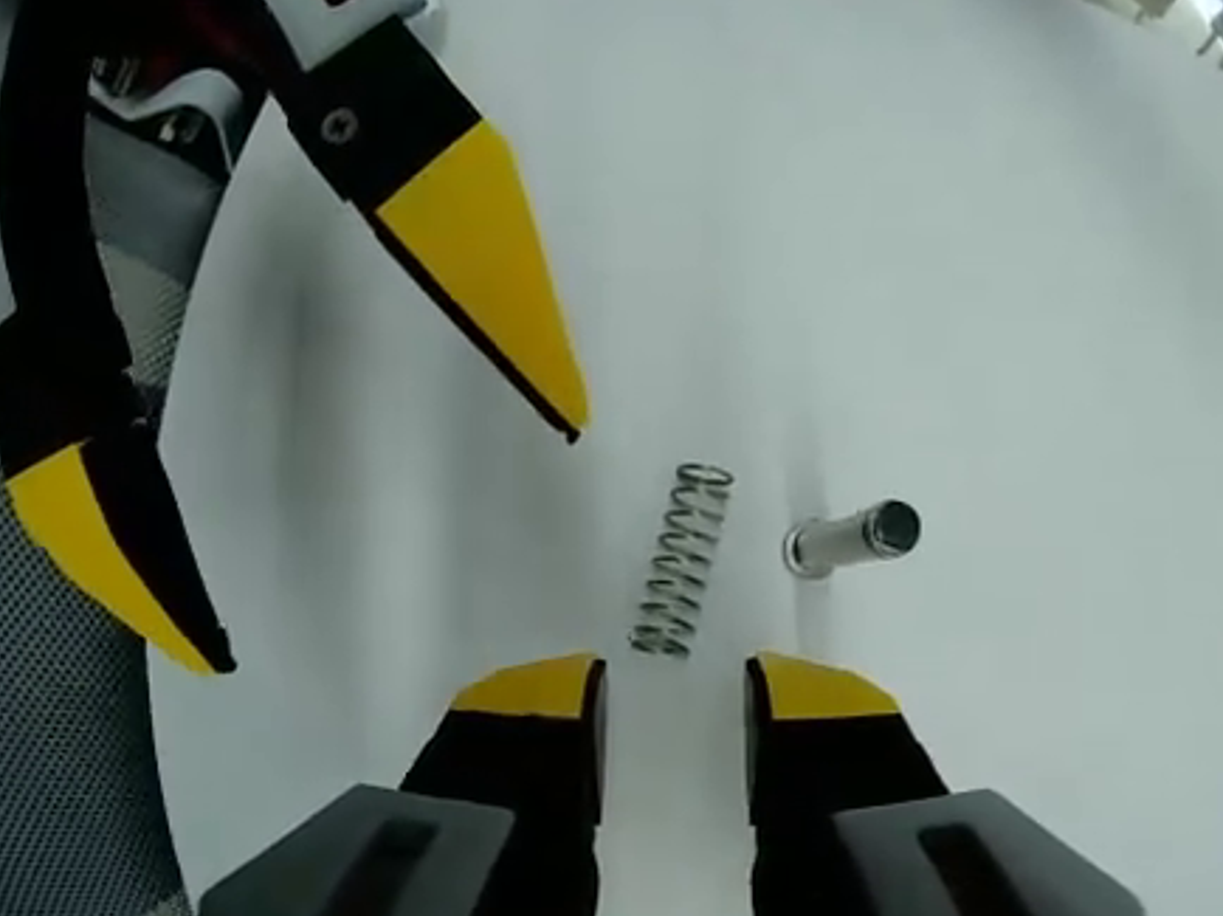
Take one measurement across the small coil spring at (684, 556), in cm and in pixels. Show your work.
Actual size ≈ 5.4 cm
Edges: (658, 652), (711, 465)
Size in the image = √((711 - 658)² + (652 - 465)²) = 194 px
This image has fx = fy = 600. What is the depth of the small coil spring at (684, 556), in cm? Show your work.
Depth = focal length · actual size / size in the image = 600 · 5.4 / 194 = 16.7 cm
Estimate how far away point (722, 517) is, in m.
0.163
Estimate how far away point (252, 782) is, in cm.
12.8
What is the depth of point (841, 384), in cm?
17.8
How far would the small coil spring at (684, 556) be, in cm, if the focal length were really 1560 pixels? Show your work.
Depth = focal length · actual size / size in the image = 1560 · 5.4 / 194 = 43.4 cm
